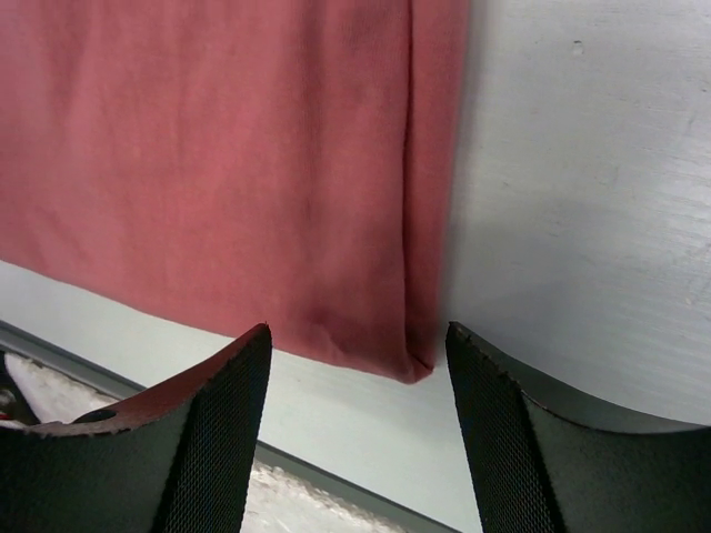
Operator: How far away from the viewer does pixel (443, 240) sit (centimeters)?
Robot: 13.2 cm
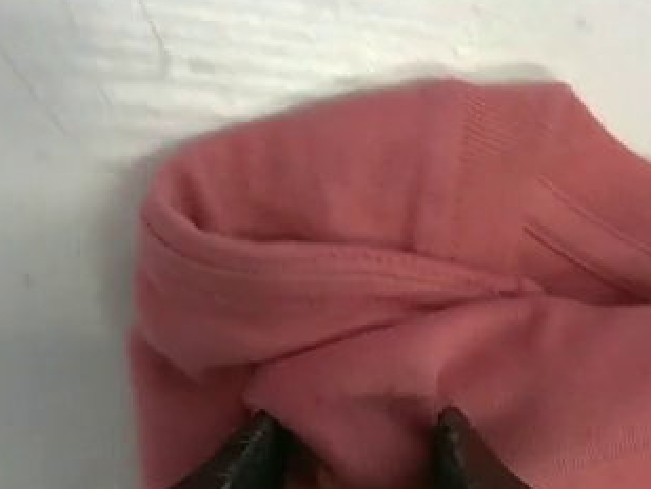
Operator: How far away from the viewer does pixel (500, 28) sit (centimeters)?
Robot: 15.5 cm
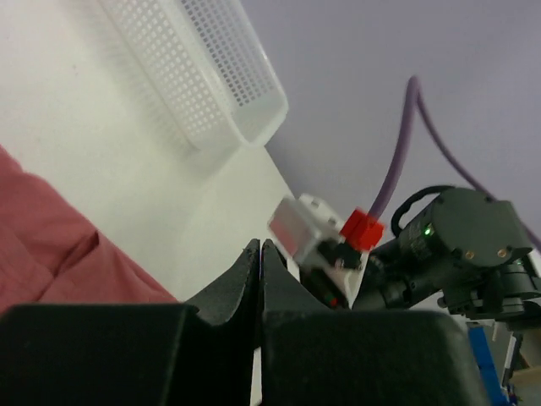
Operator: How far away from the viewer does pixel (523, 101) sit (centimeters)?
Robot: 61.1 cm
